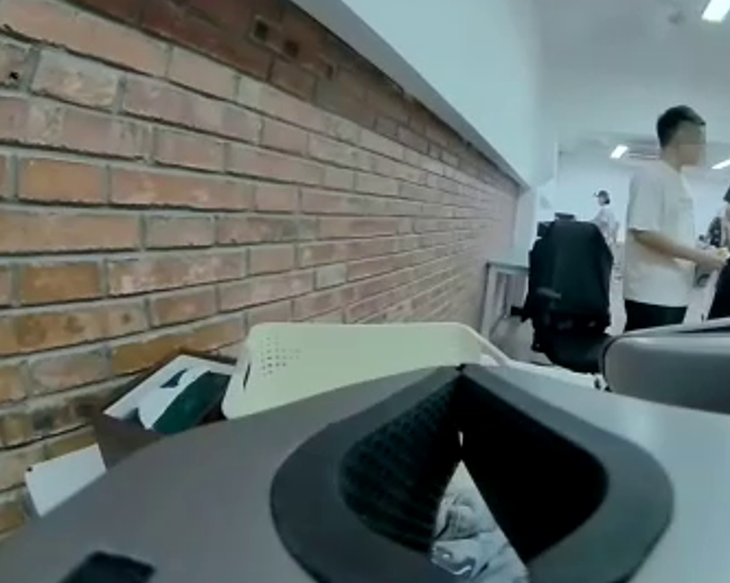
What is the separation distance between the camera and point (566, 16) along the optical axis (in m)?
1.951

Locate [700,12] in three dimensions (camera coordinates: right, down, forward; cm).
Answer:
(261.0, -216.6, 111.2)

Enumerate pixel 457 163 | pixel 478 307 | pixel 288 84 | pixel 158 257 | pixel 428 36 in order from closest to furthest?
pixel 158 257, pixel 288 84, pixel 428 36, pixel 457 163, pixel 478 307

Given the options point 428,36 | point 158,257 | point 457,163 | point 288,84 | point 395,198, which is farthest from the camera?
point 457,163

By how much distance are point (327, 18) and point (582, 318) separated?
2.101m

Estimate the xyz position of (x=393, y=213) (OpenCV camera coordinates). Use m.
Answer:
(0.084, -0.242, 1.018)

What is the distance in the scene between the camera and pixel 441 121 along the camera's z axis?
1.155 meters

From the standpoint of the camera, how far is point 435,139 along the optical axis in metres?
1.150

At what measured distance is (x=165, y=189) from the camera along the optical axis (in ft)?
1.503

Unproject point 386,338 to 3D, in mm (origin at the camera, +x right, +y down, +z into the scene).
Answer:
(36, 82, 586)

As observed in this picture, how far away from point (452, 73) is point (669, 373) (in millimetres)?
1032

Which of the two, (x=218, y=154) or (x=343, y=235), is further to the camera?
(x=343, y=235)

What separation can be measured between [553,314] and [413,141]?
1.488 m

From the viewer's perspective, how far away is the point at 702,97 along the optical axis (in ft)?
5.859

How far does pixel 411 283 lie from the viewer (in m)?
1.227

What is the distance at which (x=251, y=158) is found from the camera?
561 millimetres

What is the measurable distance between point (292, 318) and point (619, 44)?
3.697m

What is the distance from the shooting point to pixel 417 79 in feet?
2.394

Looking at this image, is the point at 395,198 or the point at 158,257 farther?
the point at 395,198

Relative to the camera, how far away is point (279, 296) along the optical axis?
2.312 ft

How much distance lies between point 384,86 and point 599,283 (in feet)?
5.983

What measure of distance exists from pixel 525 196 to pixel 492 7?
2301 mm

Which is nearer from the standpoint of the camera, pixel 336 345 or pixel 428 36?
pixel 336 345
